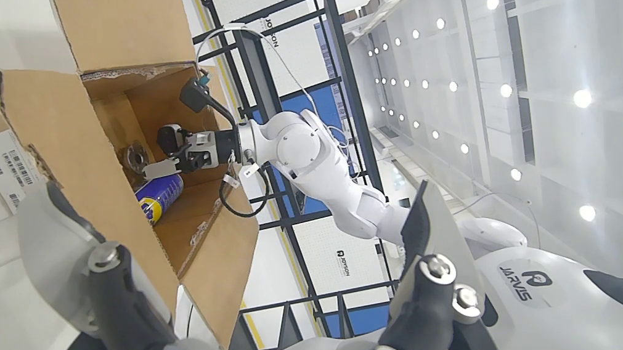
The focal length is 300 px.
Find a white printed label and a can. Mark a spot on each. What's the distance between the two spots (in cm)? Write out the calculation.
White printed label: at (8, 165), depth ≈ 29.1 cm
Can: at (156, 196), depth ≈ 47.0 cm
Gap in the image plane ≈ 9.6 cm
Depth gap = 47.0 - 29.1 = 17.9 cm
Total distance = √(gap in the image plane² + depth gap²) = √(9.6² + 17.9²) = 20.3 cm
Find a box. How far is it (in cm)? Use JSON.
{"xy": [121, 18], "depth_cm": 32.0}
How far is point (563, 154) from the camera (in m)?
3.936
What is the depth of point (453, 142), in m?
5.551
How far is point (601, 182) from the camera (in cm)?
355.9
